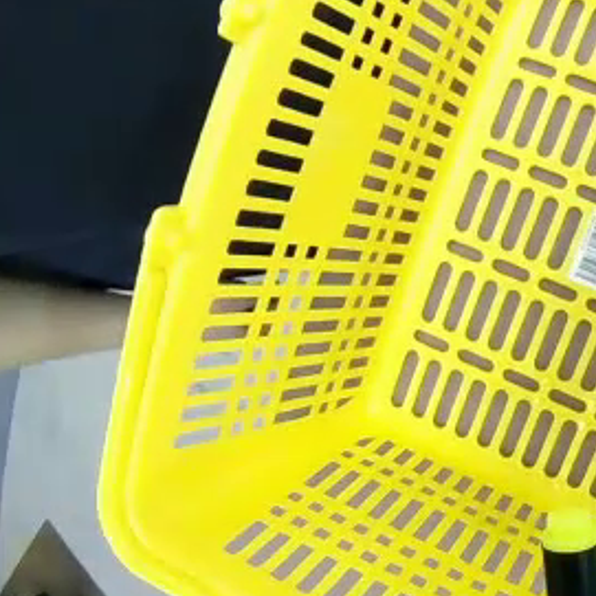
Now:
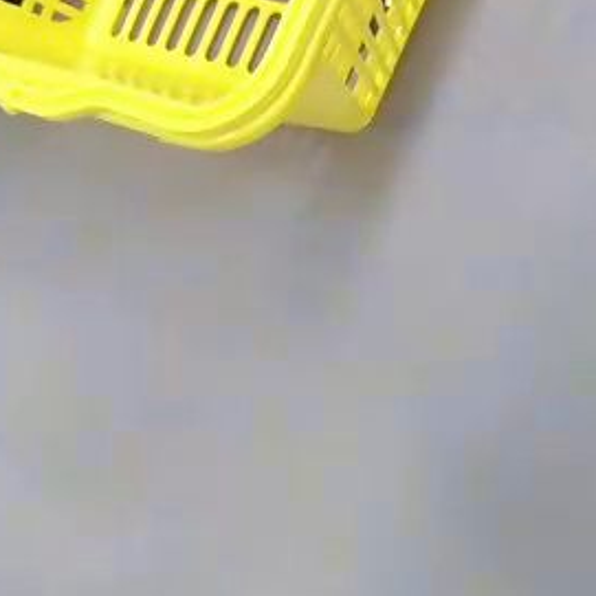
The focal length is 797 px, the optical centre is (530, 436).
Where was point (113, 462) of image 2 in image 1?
out of view
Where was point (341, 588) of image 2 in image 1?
out of view
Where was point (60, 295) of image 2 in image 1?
out of view
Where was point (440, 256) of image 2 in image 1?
out of view
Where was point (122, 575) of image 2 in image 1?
out of view
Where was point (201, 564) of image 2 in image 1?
out of view
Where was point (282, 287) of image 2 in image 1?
out of view
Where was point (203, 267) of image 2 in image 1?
out of view
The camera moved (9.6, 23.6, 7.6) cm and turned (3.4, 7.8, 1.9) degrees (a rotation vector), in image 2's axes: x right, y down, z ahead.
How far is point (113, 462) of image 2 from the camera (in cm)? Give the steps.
In image 1: out of view, so can't triangulate
Depth by eye ≈ 41.0 cm
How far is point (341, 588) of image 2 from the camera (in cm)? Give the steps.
In image 1: out of view, so can't triangulate
Depth by eye ≈ 41.4 cm
